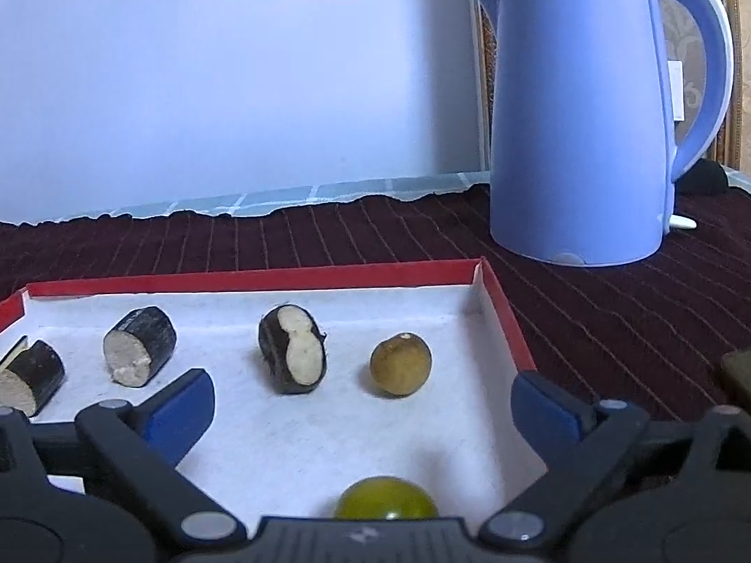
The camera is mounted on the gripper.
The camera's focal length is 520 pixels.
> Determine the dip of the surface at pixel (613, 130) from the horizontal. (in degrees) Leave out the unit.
83
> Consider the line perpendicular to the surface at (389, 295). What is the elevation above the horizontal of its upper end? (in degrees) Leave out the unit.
14
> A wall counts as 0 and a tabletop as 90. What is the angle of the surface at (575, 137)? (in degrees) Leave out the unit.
8
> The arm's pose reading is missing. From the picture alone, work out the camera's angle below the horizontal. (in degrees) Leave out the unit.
25
